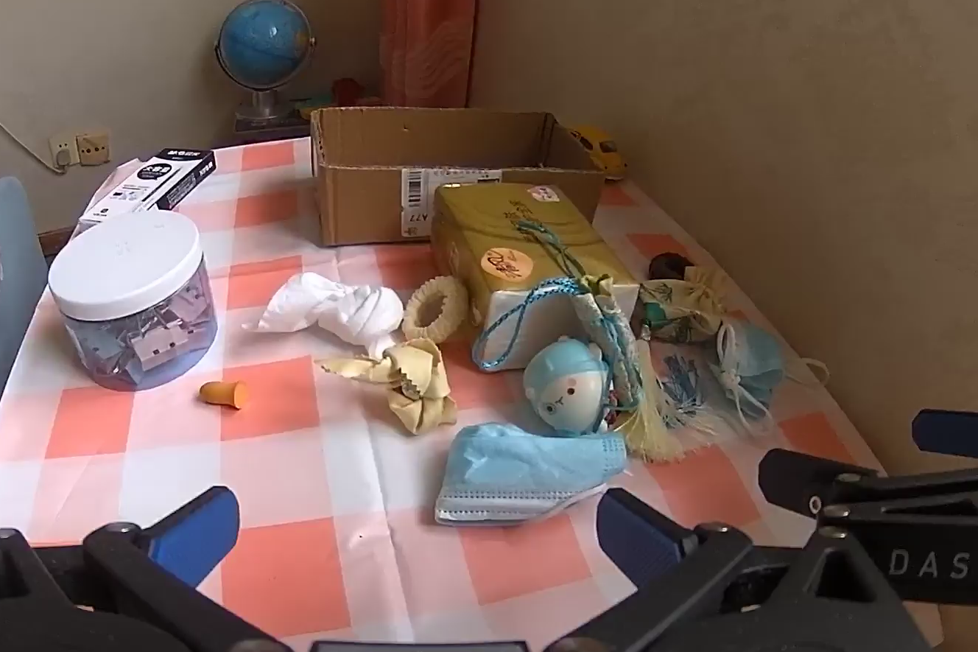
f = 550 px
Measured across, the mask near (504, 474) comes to 39 mm.
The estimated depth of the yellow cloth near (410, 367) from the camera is 270 mm.
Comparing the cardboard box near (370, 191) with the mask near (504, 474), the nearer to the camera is the mask.
